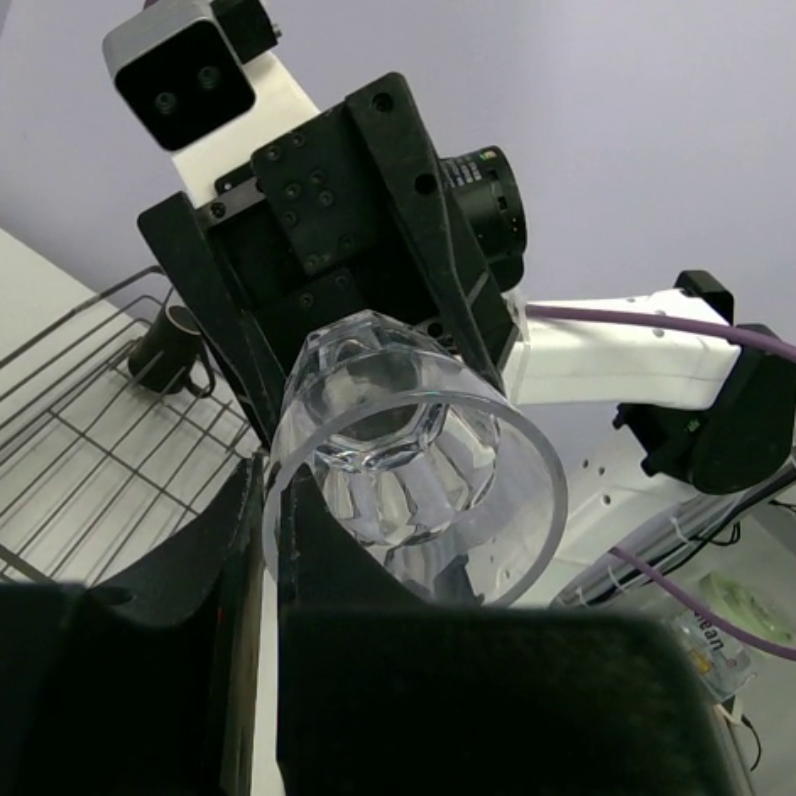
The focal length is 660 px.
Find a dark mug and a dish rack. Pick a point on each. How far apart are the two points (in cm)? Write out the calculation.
Dark mug: at (163, 357), depth ≈ 69.2 cm
Dish rack: at (54, 470), depth ≈ 59.7 cm
Difference across the image ≈ 13.3 cm
Depth difference = 69.2 - 59.7 = 9.5 cm
Straight-line distance = √(difference across the image² + depth difference²) = √(13.3² + 9.5²) = 16.3 cm
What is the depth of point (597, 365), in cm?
39.6
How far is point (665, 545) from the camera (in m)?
0.828
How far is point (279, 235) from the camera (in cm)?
23.8
